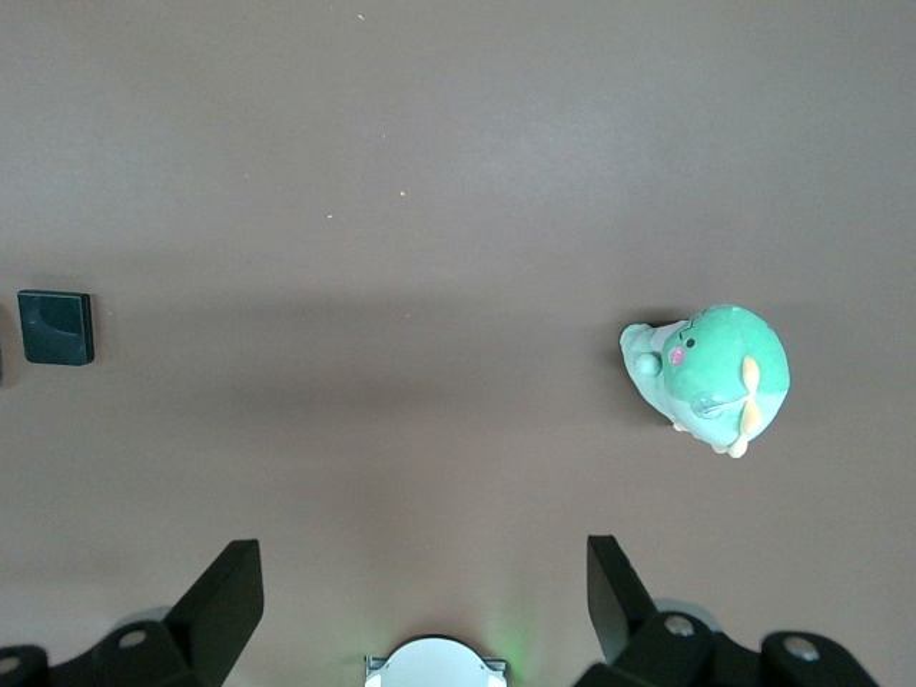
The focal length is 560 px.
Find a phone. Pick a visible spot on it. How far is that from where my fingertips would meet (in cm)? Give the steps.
Where the fingertips would meet: pixel (424, 547), depth ≈ 16.4 cm
Phone: pixel (56, 328), depth ≈ 62.5 cm
Forward = object depth - fingertip depth = 62.5 - 16.4 = 46.1 cm
Right of the fingertips ≈ -45.1 cm
Down from the fingertips ≈ -7.9 cm
Straight-line distance = √(forward² + right² + down²) = √(46.1² + (-45.1)² + (-7.9)²) = 65.0 cm
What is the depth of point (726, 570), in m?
0.694
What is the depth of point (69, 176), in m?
0.604
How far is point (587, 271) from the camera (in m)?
0.614
